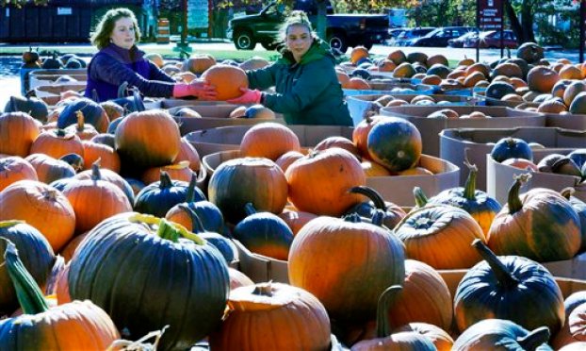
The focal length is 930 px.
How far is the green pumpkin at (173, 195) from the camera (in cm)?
399.6
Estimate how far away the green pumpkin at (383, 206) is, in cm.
412.9
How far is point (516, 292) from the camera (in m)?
2.889
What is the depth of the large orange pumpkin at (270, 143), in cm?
541.0
